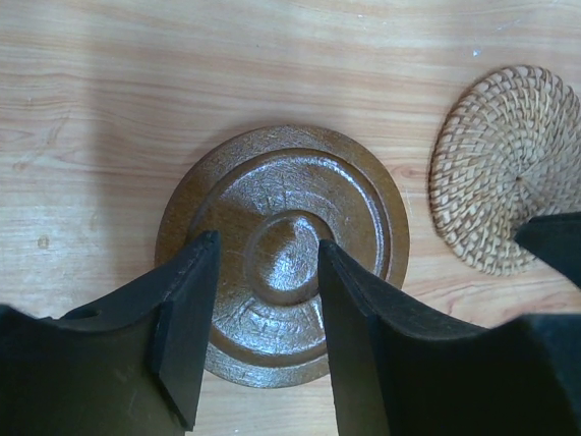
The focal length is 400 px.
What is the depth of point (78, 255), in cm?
14.4
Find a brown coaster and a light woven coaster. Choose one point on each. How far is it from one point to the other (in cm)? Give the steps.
Brown coaster: pixel (289, 186), depth ≈ 15.8 cm
Light woven coaster: pixel (509, 161), depth ≈ 19.9 cm
Gap across the image ≈ 11.4 cm
Depth gap = 19.9 - 15.8 = 4.1 cm
Total distance = √(gap across the image² + depth gap²) = √(11.4² + 4.1²) = 12.1 cm
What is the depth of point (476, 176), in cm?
19.2
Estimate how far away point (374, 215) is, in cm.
17.1
